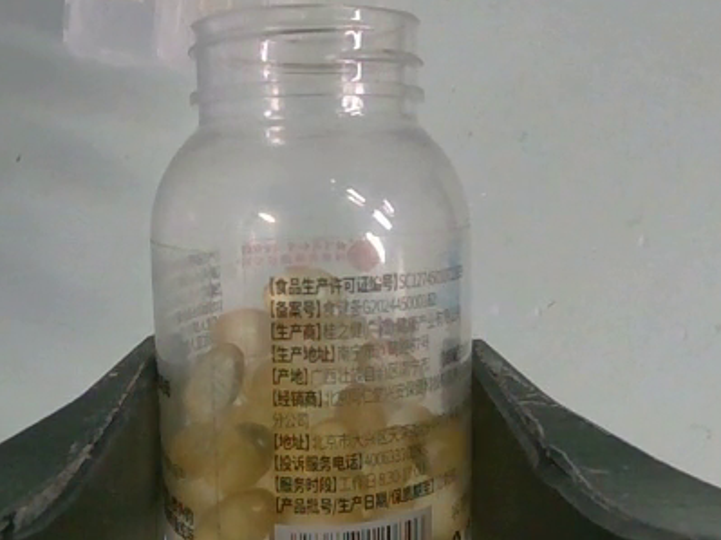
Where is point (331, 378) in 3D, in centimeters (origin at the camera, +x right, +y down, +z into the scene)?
(-0.4, 1.5, 10.6)

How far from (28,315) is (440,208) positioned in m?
0.207

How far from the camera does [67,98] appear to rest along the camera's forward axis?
11.09 inches

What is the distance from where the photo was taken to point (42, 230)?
0.911 ft

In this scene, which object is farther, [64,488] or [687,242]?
[687,242]

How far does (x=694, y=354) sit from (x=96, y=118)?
22.4 centimetres

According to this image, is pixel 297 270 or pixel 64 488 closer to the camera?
pixel 64 488

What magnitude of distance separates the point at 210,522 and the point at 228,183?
0.049 m

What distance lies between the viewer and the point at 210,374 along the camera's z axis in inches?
4.33

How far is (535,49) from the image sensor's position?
27.2cm

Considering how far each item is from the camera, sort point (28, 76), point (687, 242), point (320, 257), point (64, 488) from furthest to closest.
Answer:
point (28, 76) → point (687, 242) → point (320, 257) → point (64, 488)

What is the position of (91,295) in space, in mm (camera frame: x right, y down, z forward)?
(-96, 9, 274)

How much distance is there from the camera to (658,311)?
261mm

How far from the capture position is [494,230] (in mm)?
267

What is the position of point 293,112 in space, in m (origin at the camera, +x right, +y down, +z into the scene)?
(-0.010, -0.023, 0.111)

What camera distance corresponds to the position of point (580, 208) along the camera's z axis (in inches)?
10.47

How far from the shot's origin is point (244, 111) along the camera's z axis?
4.43 inches

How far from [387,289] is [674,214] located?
0.616 ft

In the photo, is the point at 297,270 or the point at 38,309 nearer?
the point at 297,270

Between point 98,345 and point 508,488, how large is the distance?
200 millimetres

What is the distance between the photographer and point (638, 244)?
26.4 centimetres

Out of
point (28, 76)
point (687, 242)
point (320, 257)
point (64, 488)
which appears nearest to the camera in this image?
point (64, 488)

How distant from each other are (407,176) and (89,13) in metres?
0.218
